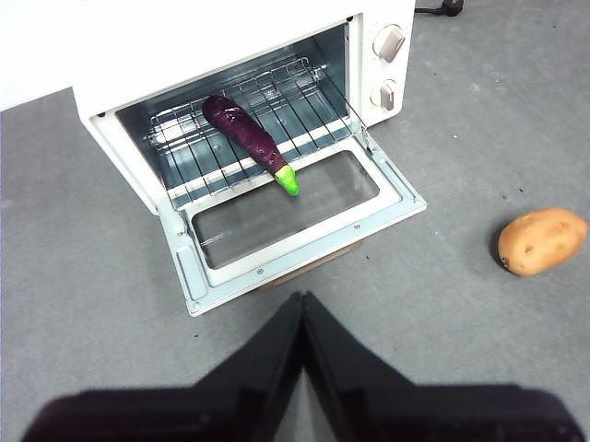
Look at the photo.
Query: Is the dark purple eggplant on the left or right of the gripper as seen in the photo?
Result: left
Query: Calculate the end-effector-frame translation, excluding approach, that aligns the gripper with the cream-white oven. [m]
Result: left 0.081 meters / up 0.089 meters
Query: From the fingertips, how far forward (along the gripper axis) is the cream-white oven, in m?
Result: approximately 0.348 meters
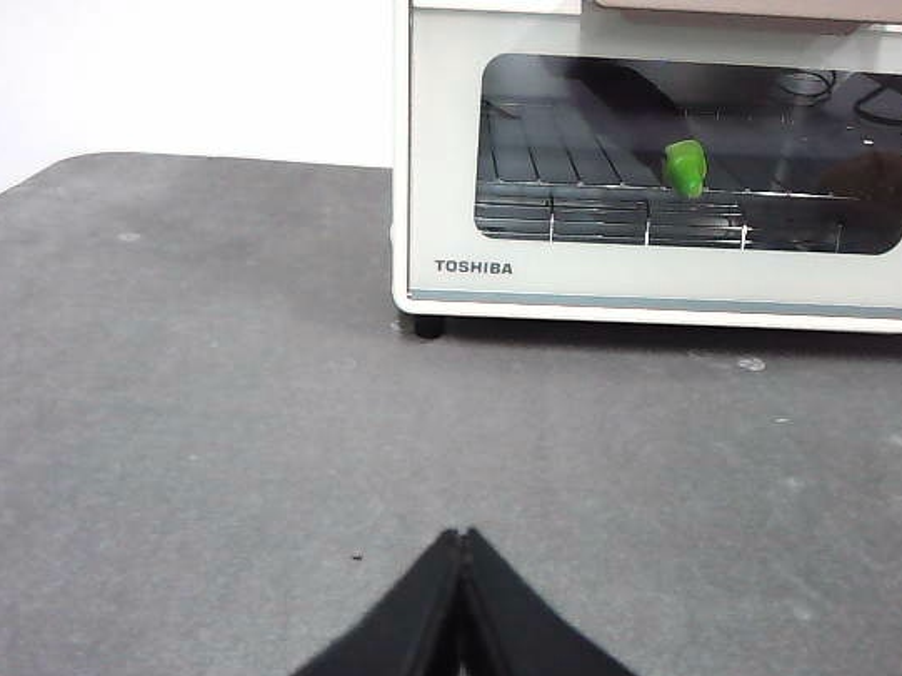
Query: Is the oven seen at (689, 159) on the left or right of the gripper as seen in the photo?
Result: right
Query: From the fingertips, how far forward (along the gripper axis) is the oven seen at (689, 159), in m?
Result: approximately 0.290 meters
